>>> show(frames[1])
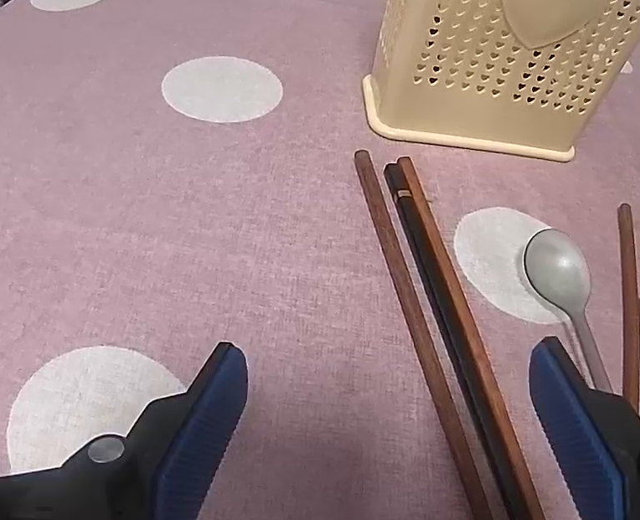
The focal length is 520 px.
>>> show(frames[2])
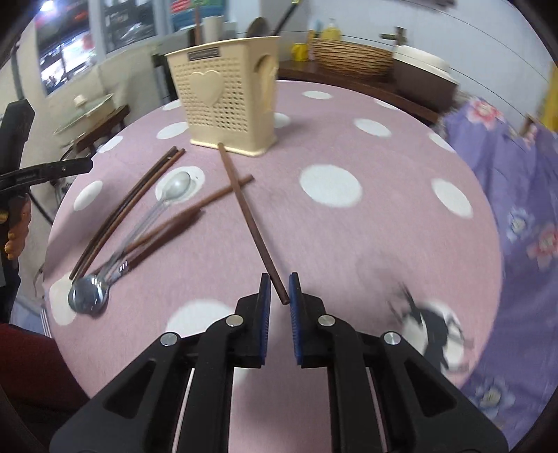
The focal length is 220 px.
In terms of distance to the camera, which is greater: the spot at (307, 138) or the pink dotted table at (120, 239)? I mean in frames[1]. the spot at (307, 138)
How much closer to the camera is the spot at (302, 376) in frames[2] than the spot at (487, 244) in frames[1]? 11.7 centimeters
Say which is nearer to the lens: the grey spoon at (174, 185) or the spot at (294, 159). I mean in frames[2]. the grey spoon at (174, 185)
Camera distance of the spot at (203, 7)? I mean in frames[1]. approximately 34.9 centimeters
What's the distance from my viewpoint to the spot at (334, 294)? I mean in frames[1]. approximately 20.6 centimeters
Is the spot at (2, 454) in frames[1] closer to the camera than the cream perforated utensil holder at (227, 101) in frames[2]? yep
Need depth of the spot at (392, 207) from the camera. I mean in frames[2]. approximately 21.3 centimeters
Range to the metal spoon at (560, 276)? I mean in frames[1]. approximately 21.2 centimeters
